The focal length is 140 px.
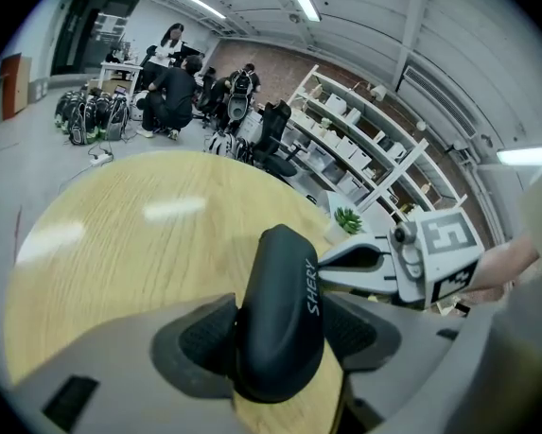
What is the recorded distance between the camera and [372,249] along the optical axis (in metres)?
0.162

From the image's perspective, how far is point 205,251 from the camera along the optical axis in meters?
0.140

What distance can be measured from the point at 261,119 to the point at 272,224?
2795 mm

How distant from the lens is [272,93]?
262.1 cm

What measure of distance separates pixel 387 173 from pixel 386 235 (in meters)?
2.500

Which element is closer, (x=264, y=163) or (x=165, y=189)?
(x=165, y=189)

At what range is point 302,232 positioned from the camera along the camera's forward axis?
270 mm

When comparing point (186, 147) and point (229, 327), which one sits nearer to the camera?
point (229, 327)

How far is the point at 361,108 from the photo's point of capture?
1.669m

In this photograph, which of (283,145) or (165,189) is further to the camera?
(283,145)

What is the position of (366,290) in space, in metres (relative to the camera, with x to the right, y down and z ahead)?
(0.107, 0.083, 0.129)

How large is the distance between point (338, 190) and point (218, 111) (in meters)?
2.557

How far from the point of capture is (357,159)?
1.763 metres

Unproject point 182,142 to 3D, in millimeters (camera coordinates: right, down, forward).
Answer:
(-1179, -996, 1621)

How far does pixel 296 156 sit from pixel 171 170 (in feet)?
7.344

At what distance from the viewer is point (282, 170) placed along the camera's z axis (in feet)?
5.109

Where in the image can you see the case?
(277, 311)

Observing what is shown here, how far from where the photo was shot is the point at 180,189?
0.582 feet
